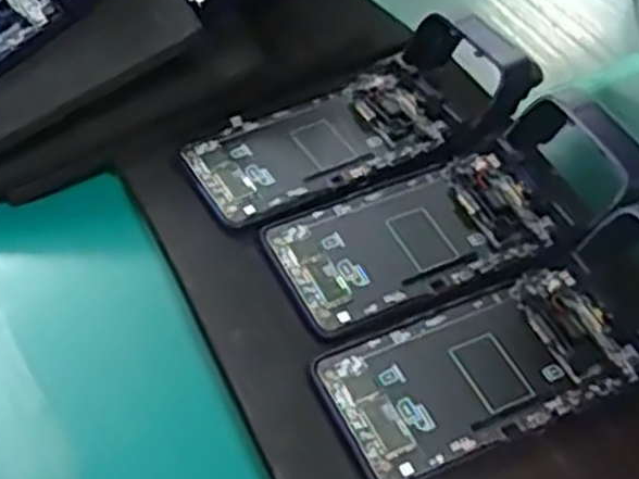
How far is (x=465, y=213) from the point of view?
0.499 meters

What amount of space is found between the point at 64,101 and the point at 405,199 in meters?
0.206

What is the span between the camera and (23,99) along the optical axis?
1.599ft

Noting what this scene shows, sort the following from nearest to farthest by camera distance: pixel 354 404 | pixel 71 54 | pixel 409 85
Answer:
pixel 354 404 < pixel 71 54 < pixel 409 85

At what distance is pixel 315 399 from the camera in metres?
0.420

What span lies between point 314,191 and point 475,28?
158 millimetres

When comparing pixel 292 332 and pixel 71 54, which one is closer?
pixel 292 332

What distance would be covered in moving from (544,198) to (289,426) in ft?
0.689

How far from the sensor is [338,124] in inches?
21.36

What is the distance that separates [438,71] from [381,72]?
0.052 meters

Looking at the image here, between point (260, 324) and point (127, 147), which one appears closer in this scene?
point (260, 324)

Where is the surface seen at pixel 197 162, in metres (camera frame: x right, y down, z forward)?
(-0.074, -0.047, 0.512)

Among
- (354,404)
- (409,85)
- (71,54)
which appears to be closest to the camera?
(354,404)

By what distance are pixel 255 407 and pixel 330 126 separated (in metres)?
0.199

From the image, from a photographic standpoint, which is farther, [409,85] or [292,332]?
[409,85]

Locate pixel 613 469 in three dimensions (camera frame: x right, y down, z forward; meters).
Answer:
(0.139, 0.109, 0.410)

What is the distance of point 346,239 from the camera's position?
478mm

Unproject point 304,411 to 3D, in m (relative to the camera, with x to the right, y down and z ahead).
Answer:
(-0.007, 0.084, 0.417)

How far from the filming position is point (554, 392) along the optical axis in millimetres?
428

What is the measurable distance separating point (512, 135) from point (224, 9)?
0.642 feet

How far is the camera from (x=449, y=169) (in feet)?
1.713

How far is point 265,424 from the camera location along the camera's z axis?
0.417 metres

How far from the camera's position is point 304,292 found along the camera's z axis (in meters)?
0.455
